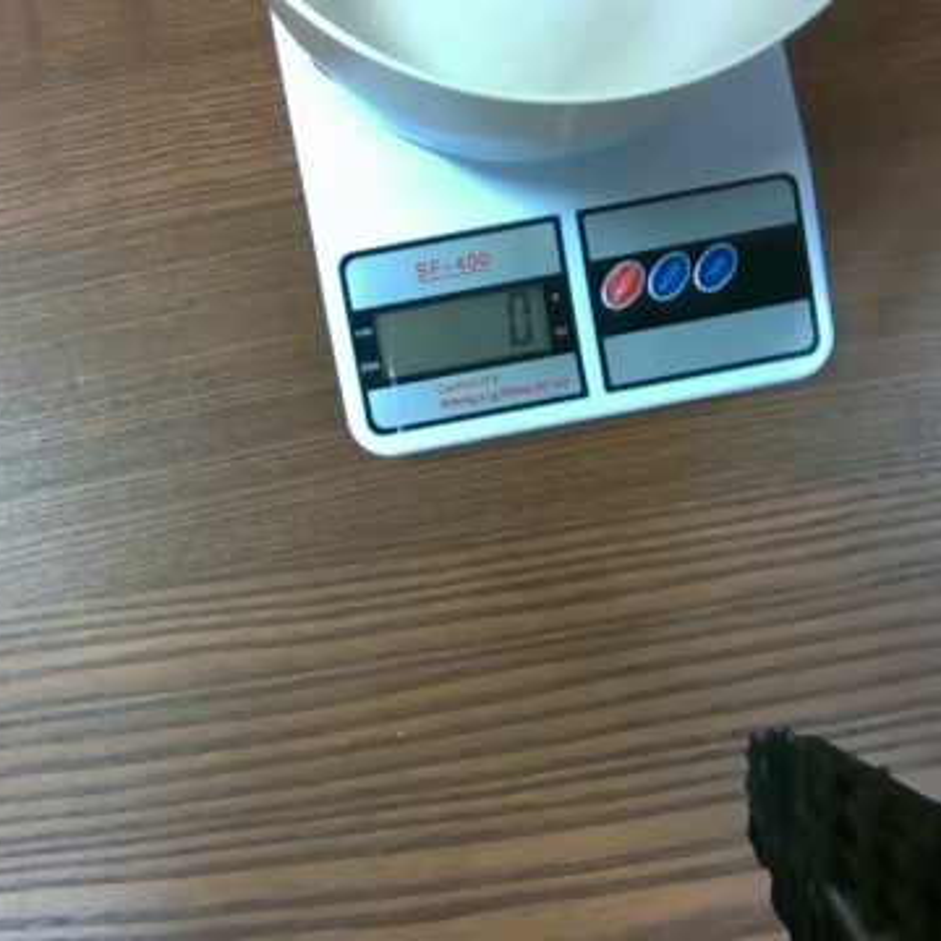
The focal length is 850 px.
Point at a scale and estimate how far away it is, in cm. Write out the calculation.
Position in the image: (594, 286)
Endpoints: (315, 243), (806, 152)
Size in pixels = √((806 − 315)² + (243 − 152)²) = 499 px
True size ≈ 15.1 cm
Distance from the camera = focal length × true size ÷ size in pixels = 850 × 15.1 ÷ 499 = 25.7 cm
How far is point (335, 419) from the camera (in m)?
0.28
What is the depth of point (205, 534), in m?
0.28
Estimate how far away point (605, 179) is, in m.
0.26
